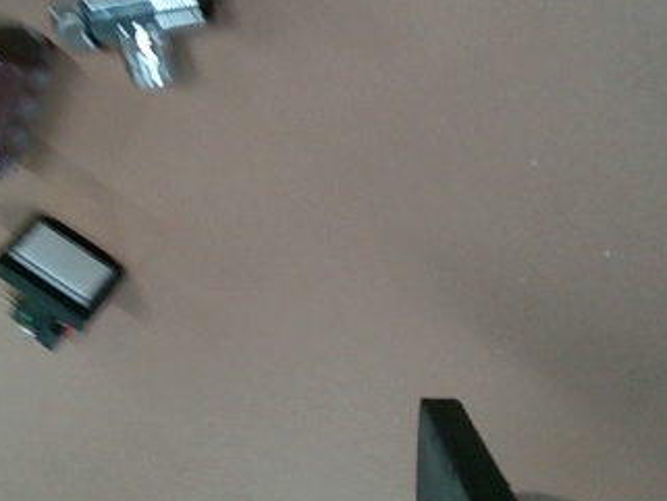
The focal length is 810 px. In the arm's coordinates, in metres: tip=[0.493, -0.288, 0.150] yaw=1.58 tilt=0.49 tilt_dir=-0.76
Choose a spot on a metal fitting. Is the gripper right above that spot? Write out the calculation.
Metal fitting: at (138, 19)
Going straight down, the gripper lands at: (346, 138)
Error right in the picture: about -0.072 m
Error up in the picture: about 0.045 m
Picture right, in the arm's axes = (cos(yaw), sin(yaw)) = (cos(1.58), sin(1.58)) = (-0.009, 1.000)
Picture up, in the arm's axes = (-sin(yaw), cos(yaw)) = (-1.000, -0.009)
Move = error right * picture right + error up * picture up = -0.072 * (-0.009, 1.000) + 0.045 * (-1.000, -0.009) = (-0.044, -0.072) m
New position = tip + move = (0.493, -0.288) + (-0.044, -0.072) = (0.449, -0.360) m
Length of the move = sqrt((-0.044)^2 + (-0.072)^2) = 0.084 m
Lined up (within 0.02 m)? 0.084 >= 0.02, so no
